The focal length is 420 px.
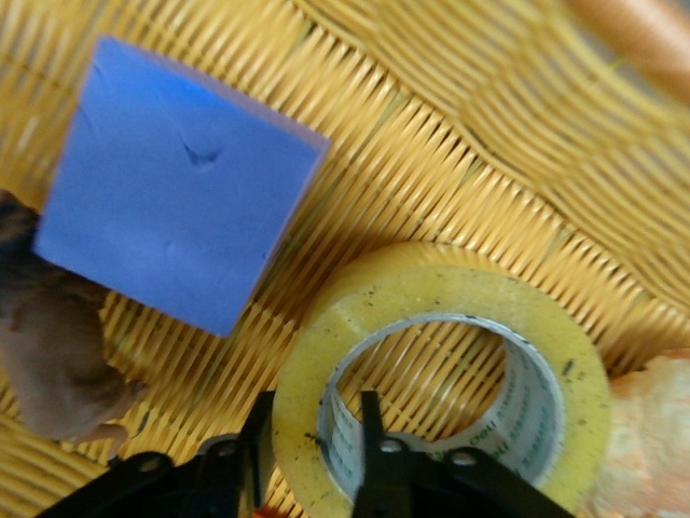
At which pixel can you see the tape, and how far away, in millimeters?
(442, 387), 182 millimeters

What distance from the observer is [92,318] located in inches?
5.67

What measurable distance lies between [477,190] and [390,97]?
4.9cm

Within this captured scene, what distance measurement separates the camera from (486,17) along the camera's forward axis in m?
0.113

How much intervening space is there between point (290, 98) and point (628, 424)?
0.568 ft

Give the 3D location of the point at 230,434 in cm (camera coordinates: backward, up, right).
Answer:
(-12.8, -5.4, -3.6)

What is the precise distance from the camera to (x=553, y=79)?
11.8 cm

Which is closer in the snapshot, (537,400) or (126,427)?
(537,400)

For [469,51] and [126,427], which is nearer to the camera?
[469,51]

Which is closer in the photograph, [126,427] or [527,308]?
[527,308]

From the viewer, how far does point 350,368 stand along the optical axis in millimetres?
181

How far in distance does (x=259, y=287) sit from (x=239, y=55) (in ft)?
0.298

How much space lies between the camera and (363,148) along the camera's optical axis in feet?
0.535

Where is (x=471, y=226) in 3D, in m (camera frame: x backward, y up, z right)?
(-0.168, 0.014, 0.050)

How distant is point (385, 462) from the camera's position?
110mm

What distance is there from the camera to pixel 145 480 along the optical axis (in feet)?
0.334

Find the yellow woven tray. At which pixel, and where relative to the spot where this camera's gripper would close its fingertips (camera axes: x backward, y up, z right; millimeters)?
(431, 140), offset (2, 106, 44)

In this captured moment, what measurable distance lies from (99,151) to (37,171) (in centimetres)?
8.5

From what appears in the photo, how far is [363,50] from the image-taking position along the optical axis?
0.499 feet
